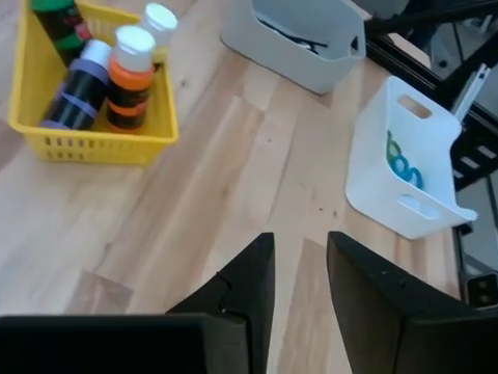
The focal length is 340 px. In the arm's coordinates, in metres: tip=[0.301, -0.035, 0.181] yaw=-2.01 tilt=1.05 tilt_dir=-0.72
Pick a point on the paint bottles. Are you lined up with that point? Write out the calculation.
Paint bottles: pixel (103, 77)
Where the gripper would land if lowered vertically: (174, 354)
Error right in the image ≈ -0.109 m
Error up in the image ≈ 0.195 m
Image right, in the arm's axes = (cos(yaw), sin(yaw)) = (cos(-2.01), sin(-2.01)) = (-0.425, -0.905)
Image up, in the arm's axes = (-sin(yaw), cos(yaw)) = (0.905, -0.425)
Move = error right × image right + error up × image up = -0.109 × (-0.425, -0.905) + 0.195 × (0.905, -0.425) = (0.223, 0.016) m
New position = tip + move = (0.301, -0.035) + (0.223, 0.016) = (0.524, -0.019) m
Length of the move = √(0.223² + 0.016²) = 0.224 m
Lined up (within 0.02 m)? 0.224 ≥ 0.02, so no
